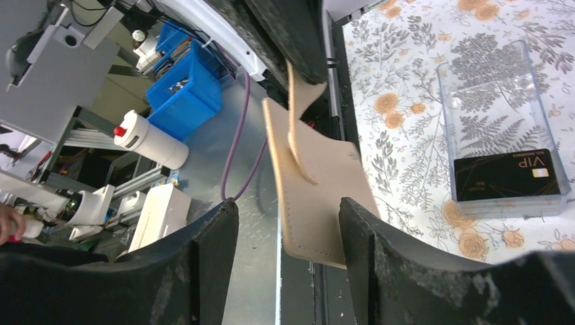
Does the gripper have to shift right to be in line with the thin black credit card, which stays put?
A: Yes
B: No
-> A
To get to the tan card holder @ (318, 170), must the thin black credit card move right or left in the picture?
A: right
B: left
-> B
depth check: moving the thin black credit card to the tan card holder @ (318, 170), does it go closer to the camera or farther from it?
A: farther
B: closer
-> B
